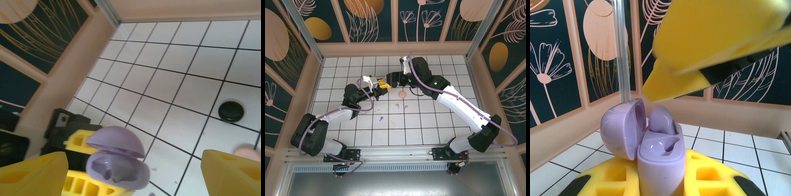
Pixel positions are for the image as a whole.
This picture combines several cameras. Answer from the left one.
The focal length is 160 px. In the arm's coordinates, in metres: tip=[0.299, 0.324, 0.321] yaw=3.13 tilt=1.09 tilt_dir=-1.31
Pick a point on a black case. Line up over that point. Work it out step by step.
Black case: pixel (231, 111)
Spot straight below the gripper: (151, 166)
Gap right in the picture ~ 0.091 m
Gap up in the picture ~ 0.141 m
Picture right, in the arm's axes = (cos(yaw), sin(yaw)) = (cos(3.13), sin(3.13)) = (-1.000, 0.012)
Picture up, in the arm's axes = (-sin(yaw), cos(yaw)) = (-0.012, -1.000)
Move = gap right * picture right + gap up * picture up = 0.091 * (-1.000, 0.012) + 0.141 * (-0.012, -1.000) = (-0.093, -0.140) m
Goal = tip + move = (0.299, 0.324) + (-0.093, -0.140) = (0.206, 0.184) m
Distance to move = sqrt((-0.093)**2 + (-0.140)**2) = 0.168 m
Lined up to begin with (within 0.02 m)? 0.168 >= 0.02, so no
